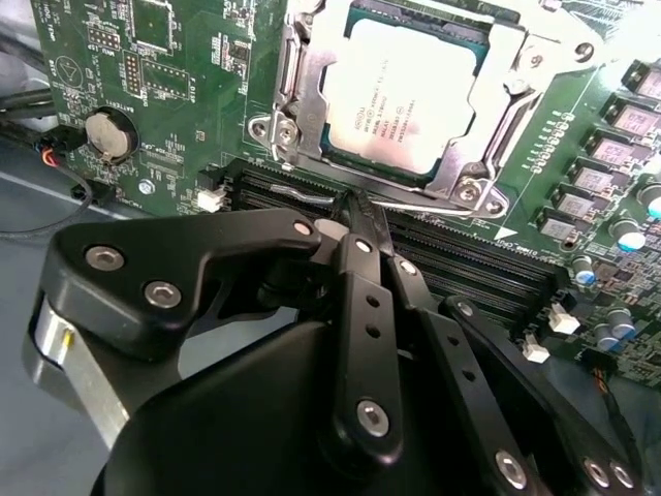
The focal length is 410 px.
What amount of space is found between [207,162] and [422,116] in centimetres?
9.4

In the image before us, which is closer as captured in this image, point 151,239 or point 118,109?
point 151,239

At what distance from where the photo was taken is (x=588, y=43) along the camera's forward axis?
0.116m

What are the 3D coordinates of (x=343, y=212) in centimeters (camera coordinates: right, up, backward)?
(0.5, 1.2, -14.9)

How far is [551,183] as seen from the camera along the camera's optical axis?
14.3 cm

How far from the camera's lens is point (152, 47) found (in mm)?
152

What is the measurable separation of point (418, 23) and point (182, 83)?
9.1 cm

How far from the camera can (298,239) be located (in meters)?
0.110

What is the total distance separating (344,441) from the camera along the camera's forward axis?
0.199 ft

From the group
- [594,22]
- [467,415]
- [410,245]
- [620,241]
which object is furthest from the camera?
[410,245]

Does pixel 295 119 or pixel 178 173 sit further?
pixel 178 173

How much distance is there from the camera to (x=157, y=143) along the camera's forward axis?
0.581 feet

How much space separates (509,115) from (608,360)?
125mm

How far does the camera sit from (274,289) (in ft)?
0.365

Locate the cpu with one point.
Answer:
(410, 98)

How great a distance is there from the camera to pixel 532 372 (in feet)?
0.343

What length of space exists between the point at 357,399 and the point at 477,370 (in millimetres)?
37

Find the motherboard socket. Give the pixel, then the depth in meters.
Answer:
[300, 92], 0.140 meters

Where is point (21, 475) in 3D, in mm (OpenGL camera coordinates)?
(-87, -66, -115)
